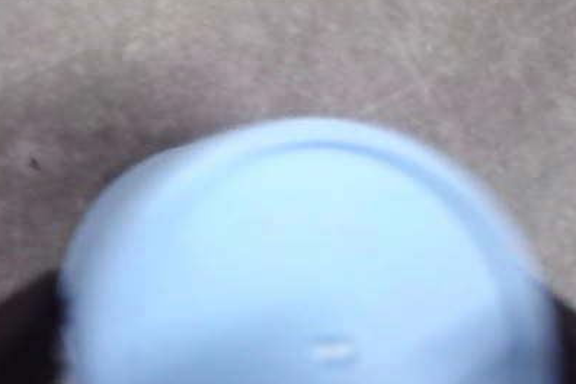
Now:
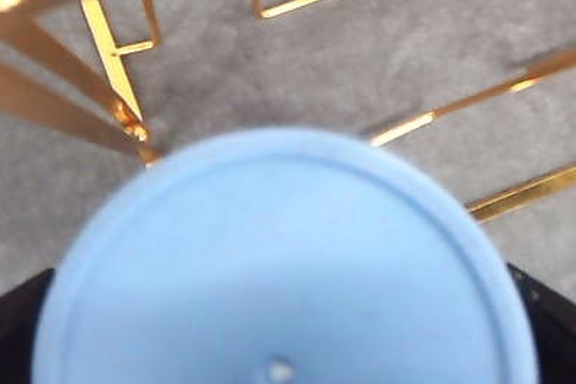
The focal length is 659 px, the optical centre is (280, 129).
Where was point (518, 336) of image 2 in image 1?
moved
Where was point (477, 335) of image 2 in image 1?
moved
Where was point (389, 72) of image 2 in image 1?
out of view
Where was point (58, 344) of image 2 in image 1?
moved
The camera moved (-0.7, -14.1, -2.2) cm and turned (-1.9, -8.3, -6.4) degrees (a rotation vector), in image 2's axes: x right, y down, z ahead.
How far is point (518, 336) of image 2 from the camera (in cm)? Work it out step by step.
Same point in image 1: it moved, so can't triangulate
Estimated depth: about 8.2 cm
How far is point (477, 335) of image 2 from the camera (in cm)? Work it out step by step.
Same point in image 1: it moved, so can't triangulate
Estimated depth: about 8.2 cm
